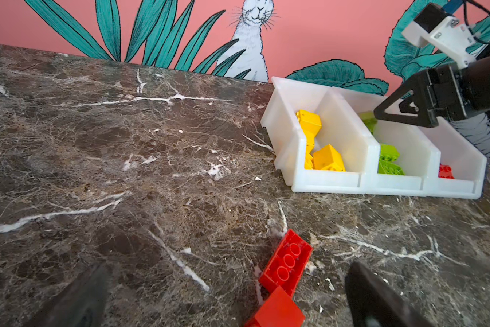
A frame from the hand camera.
Operator: How big is the sideways gap from the hand to the studs-up green brick at (389, 154), and which way (centimetres)? Use a full sentence.
Robot: With respect to the gripper tips, the lateral displacement of the studs-up green brick at (389, 154) is 27.5 centimetres to the right.
Operator: The yellow lego at (326, 157) is on the left or the right of the end effector? Use a full sentence.
Robot: Relative to the gripper, the yellow lego at (326, 157) is on the right.
Operator: How far in the gripper's pointing direction does the studs-up green brick at (389, 154) lie beyond the fingertips (centimetres)? Use a full sentence.
Robot: To be level with the studs-up green brick at (389, 154), the gripper must still advance 28.8 centimetres.
Operator: After a 50 centimetres push forward along its pointing axis, is the end effector still shy of the yellow lego at (326, 157)? Yes or no?
Robot: No.
